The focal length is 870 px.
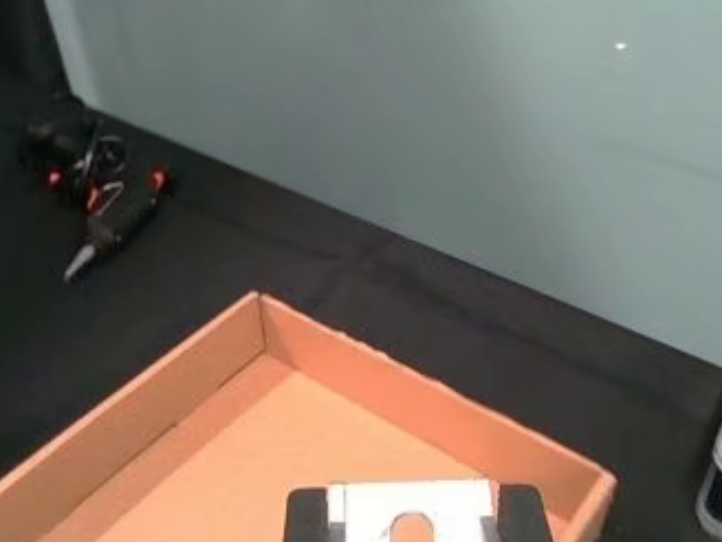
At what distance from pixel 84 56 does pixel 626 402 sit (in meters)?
0.950

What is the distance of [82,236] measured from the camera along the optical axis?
1.848ft

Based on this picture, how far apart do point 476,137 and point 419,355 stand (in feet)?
1.296

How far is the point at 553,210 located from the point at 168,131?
0.555m

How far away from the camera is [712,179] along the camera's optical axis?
70.2cm

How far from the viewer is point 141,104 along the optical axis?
3.740 feet

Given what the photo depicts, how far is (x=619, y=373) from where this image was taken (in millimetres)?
468

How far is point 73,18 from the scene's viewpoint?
3.715 ft

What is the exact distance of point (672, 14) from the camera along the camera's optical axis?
648 millimetres

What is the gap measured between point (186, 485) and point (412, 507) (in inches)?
10.93

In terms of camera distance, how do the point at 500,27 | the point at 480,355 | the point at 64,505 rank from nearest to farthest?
the point at 64,505 < the point at 480,355 < the point at 500,27

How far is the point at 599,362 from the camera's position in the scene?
0.474 metres

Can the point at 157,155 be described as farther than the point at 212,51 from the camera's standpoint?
No

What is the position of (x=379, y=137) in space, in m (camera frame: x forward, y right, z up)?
(0.904, 0.019, 0.140)

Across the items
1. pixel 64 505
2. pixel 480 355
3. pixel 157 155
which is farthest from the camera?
pixel 157 155

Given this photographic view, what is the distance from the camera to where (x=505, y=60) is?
761 mm

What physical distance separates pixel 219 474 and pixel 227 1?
658 millimetres

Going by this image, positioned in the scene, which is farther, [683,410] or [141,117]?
[141,117]

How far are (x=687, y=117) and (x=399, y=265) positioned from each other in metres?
0.303

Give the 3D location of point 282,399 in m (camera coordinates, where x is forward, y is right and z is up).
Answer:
(0.452, -0.040, -0.066)

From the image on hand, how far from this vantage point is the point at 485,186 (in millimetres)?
852

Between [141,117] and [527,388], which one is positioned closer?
[527,388]

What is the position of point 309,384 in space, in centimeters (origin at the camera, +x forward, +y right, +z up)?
(46.1, -2.7, -5.9)
